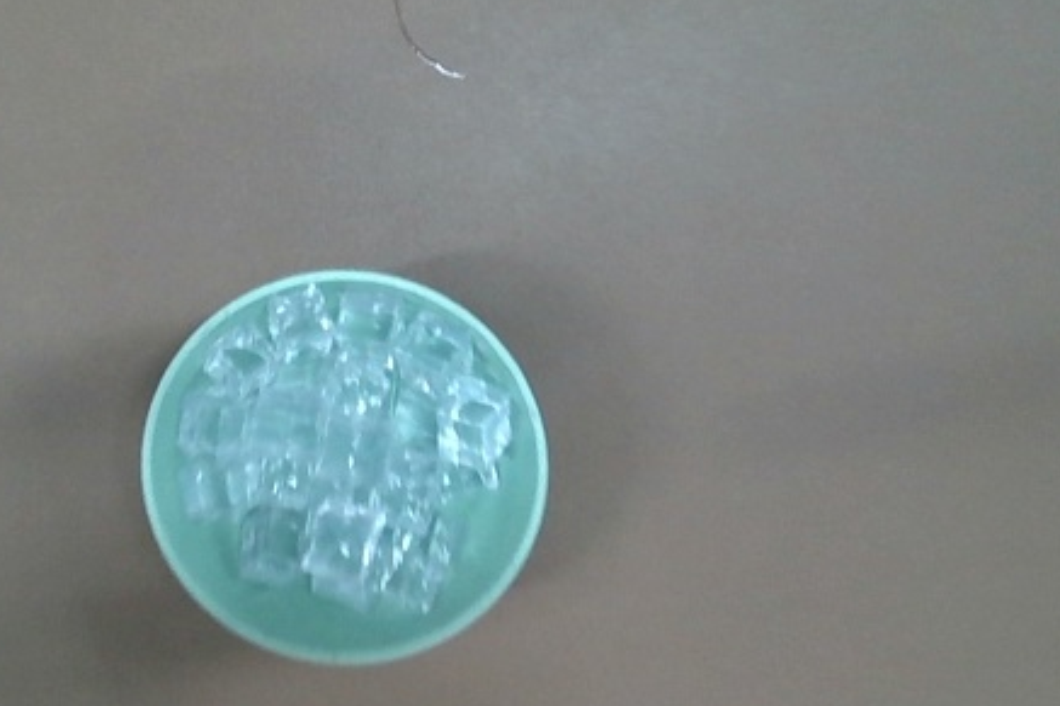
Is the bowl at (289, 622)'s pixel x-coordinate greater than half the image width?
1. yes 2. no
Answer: 2
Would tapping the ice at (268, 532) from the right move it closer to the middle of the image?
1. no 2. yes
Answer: 1
